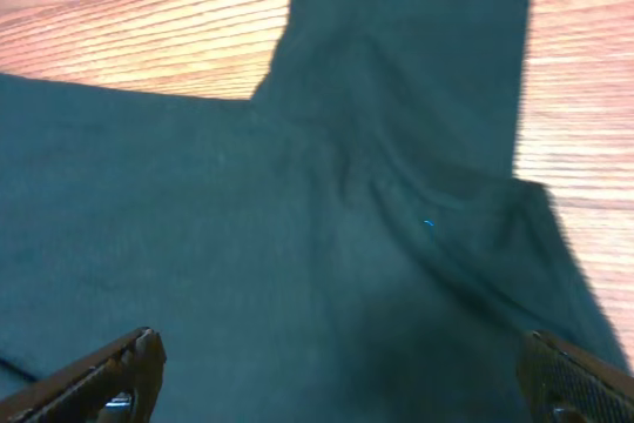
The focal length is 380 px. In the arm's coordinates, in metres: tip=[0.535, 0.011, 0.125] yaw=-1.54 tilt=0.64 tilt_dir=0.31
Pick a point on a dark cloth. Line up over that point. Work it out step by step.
Dark cloth: pixel (302, 225)
Going straight down, the gripper lands at: (385, 310)
Gap right in the picture ≈ -0.051 m
Gap up in the picture ≈ 0.052 m
Picture right, in the arm's axes = (cos(yaw), sin(yaw)) = (cos(-1.54), sin(-1.54)) = (0.031, -1.000)
Picture up, in the arm's axes = (-sin(yaw), cos(yaw)) = (1.000, 0.031)
Move = gap right × picture right + gap up × picture up = -0.051 × (0.031, -1.000) + 0.052 × (1.000, 0.031) = (0.050, 0.053) m
Target = tip + move = (0.535, 0.011) + (0.050, 0.053) = (0.585, 0.064) m
Distance to move = √(0.050² + 0.053²) = 0.073 m
Lined up to begin with (within 0.02 m)? 0.073 ≥ 0.02, so no
